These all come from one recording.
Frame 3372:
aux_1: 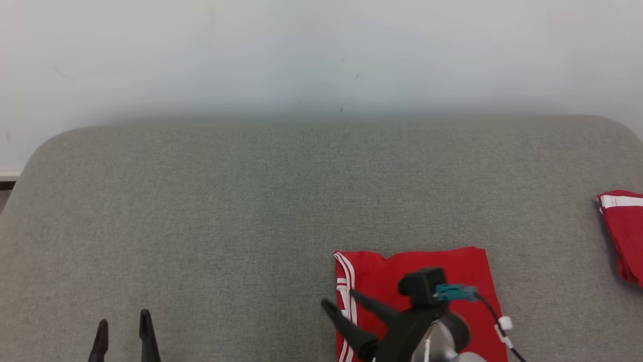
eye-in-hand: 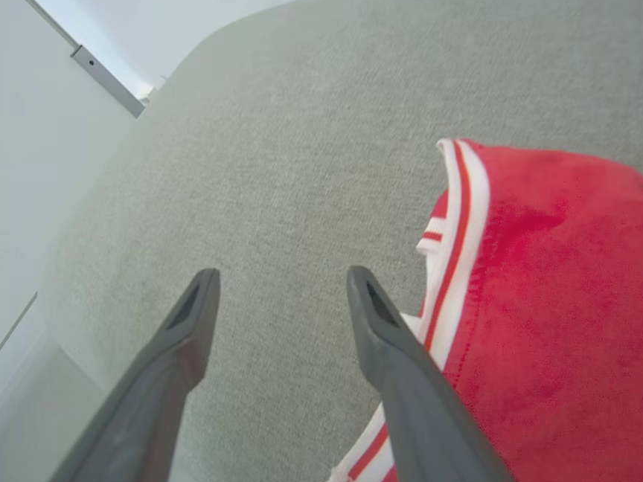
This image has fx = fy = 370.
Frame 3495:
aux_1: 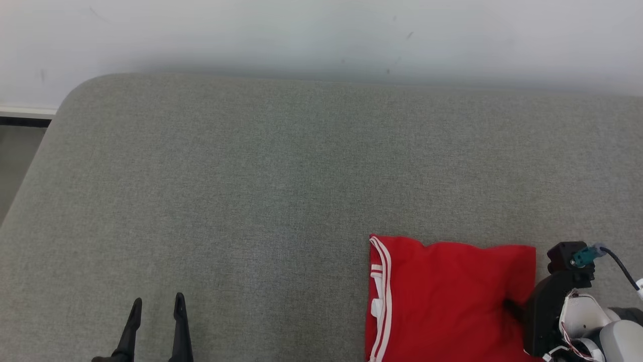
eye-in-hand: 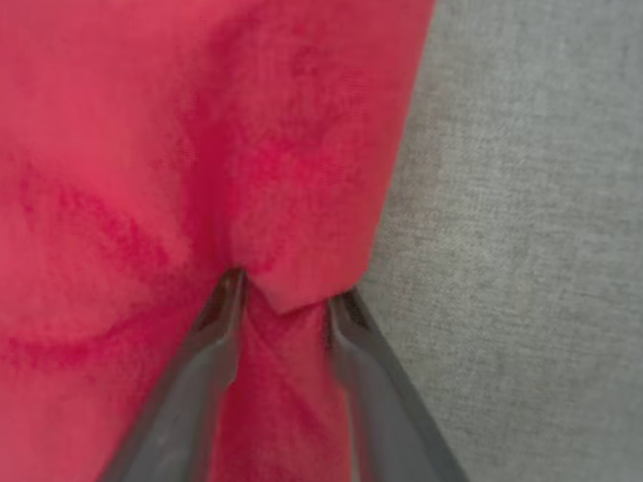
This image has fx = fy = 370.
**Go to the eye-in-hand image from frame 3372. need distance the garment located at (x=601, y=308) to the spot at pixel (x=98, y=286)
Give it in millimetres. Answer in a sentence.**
In the real scene, the garment located at (x=601, y=308) and the spot at pixel (x=98, y=286) are separated by 382 mm, point to point.

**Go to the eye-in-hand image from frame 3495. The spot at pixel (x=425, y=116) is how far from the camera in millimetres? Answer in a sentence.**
The spot at pixel (x=425, y=116) lies at roughly 96 mm from the camera.

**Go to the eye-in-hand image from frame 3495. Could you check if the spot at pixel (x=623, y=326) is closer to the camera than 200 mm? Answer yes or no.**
yes

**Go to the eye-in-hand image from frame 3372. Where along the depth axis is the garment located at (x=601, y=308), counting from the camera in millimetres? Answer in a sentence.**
The distance between the camera and the garment located at (x=601, y=308) comes out to 117 mm.

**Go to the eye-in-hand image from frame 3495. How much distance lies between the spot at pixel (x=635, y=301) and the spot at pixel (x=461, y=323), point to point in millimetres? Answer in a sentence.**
Taking depth into account, the spot at pixel (x=635, y=301) and the spot at pixel (x=461, y=323) are 43 mm apart.

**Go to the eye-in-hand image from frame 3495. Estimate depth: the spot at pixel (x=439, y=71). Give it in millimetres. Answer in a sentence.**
The camera is separated from the spot at pixel (x=439, y=71) by 95 mm.

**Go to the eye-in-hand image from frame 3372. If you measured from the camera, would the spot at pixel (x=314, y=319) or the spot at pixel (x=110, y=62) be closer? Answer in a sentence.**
Of the spot at pixel (x=314, y=319) and the spot at pixel (x=110, y=62), the lower depth value goes to the spot at pixel (x=314, y=319).

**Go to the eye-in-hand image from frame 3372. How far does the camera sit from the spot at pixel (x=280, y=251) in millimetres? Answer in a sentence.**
The spot at pixel (x=280, y=251) sits 236 mm from the camera.

